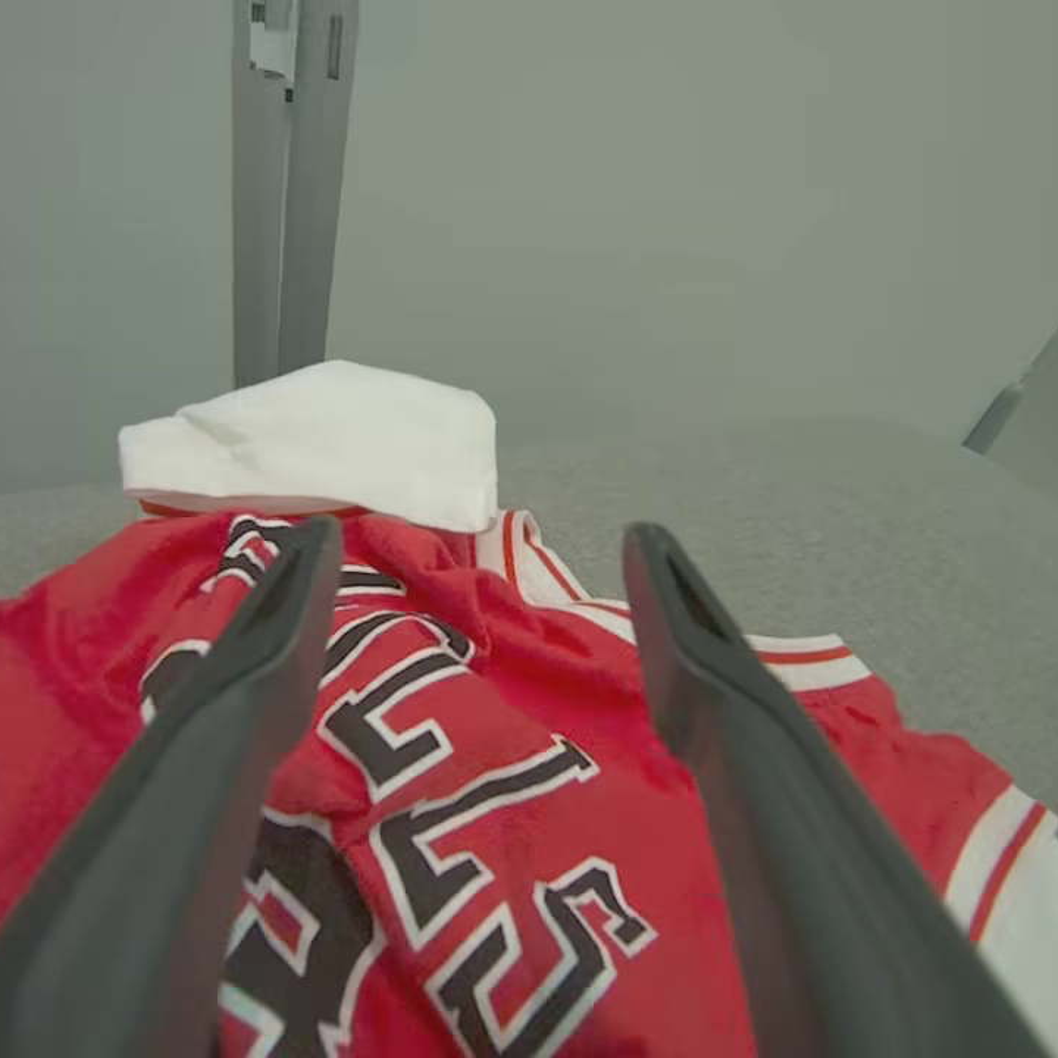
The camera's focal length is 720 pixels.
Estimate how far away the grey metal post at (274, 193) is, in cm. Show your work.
Actual size ≈ 7.6 cm
Endpoints: (231, 193), (340, 193)
Size in pixels = 340 − 231 = 109 px
Depth = focal length × actual size / size in pixels = 720 × 7.6 / 109 = 50.2 cm
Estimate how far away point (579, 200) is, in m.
0.583
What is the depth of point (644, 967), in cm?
13.1
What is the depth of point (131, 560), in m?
0.187
